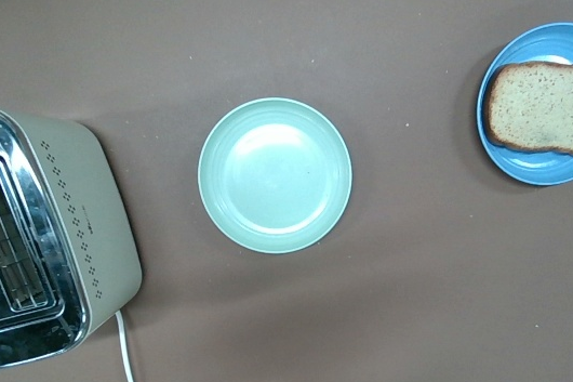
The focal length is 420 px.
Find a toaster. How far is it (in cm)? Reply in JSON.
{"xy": [30, 184], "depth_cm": 38.2}
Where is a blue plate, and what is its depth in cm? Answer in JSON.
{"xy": [569, 43], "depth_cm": 53.2}
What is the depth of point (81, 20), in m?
0.519
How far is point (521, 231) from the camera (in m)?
0.585
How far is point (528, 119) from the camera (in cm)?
53.1
